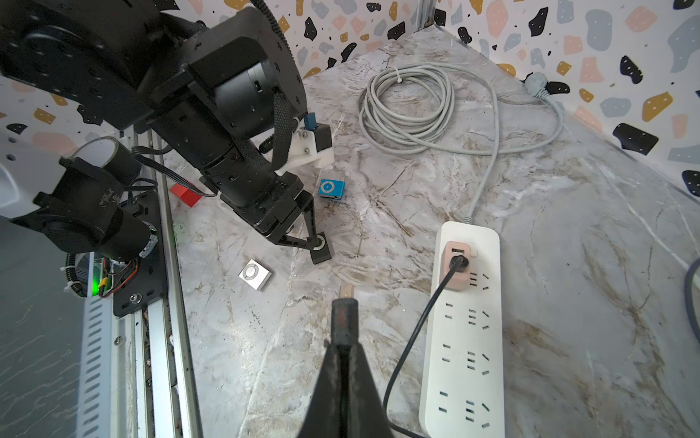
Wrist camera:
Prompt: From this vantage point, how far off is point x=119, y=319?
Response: about 342 millimetres

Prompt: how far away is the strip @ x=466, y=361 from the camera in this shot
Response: about 258 millimetres

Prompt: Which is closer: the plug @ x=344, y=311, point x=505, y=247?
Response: the plug @ x=344, y=311

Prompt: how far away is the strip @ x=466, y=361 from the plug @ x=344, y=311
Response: about 233 millimetres

